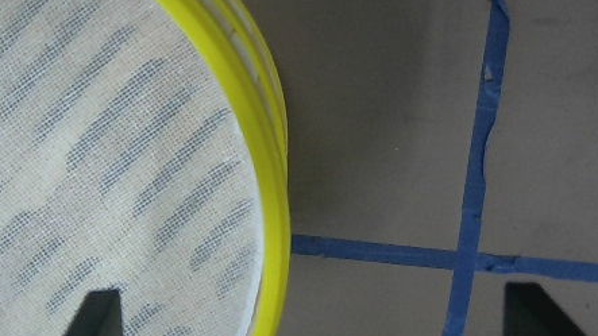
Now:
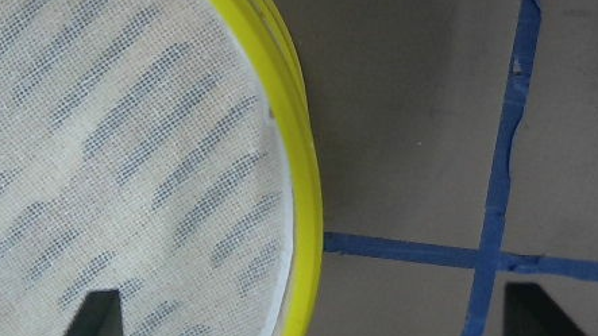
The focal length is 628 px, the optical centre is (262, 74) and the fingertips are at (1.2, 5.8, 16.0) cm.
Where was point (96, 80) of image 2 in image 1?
[77, 95]
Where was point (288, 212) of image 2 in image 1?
[259, 217]
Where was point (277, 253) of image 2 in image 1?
[251, 256]
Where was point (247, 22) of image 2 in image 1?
[213, 42]
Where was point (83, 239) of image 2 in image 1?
[68, 246]
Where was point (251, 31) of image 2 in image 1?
[217, 50]
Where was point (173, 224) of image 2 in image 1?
[153, 230]
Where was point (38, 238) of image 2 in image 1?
[26, 245]
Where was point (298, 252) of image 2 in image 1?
[267, 255]
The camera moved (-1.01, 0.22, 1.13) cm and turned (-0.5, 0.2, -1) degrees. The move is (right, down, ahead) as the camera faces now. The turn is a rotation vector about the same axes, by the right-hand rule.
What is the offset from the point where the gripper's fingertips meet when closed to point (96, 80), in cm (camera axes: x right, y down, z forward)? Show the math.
Match in image 1: (77, 95)
Lens distortion: small
Without the rotation = (77, 95) rotated by (0.5, -0.2, 1) degrees = (74, 86)
Parallax in x = 74 − 96 = -22 px
Pixels from centre = 74 − 262 = -188 px
Depth = (focal length × move right − pixels from centre × move ahead) / parallax = (628 × (-1.01) − (-188) × 1.13) / (-22) = (-634.28 − (-212.44)) / (-22) = -421.84 / (-22) = 19.2 cm
Right of the camera = (x − centre x) × depth / focal length = (96 − 262) × 19.2 / 628 = -5.1 cm
Down from the camera = (y − centre y) × depth / focal length = (80 − 74) × 19.2 / 628 = 0.2 cm
From the fingertips = (right, down, depth) − fingertips = (-5.1, 0.2, 19.2) − (1.2, 5.8, 16.0) = (-6.3, -5.6, 3.2) cm
Between the fingers? no
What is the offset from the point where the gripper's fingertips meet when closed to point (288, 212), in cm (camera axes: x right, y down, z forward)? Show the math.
Match in image 1: (259, 217)
Lens distortion: small
Without the rotation = (259, 217) rotated by (0.5, -0.2, 1) degrees = (254, 211)
Parallax in x = 254 − 288 = -34 px
Pixels from centre = 254 − 262 = -8 px
Depth = (focal length × move right − pixels from centre × move ahead) / parallax = (628 × (-1.01) − (-8) × 1.13) / (-34) = (-634.28 − (-9.04)) / (-34) = -625.24 / (-34) = 18.4 cm
Right of the camera = (x − centre x) × depth / focal length = (288 − 262) × 18.4 / 628 = 0.8 cm
Down from the camera = (y − centre y) × depth / focal length = (212 − 74) × 18.4 / 628 = 4.0 cm
From the fingertips = (right, down, depth) − fingertips = (0.8, 4.0, 18.4) − (1.2, 5.8, 16.0) = (-0.4, -1.8, 2.4) cm
Between the fingers? no
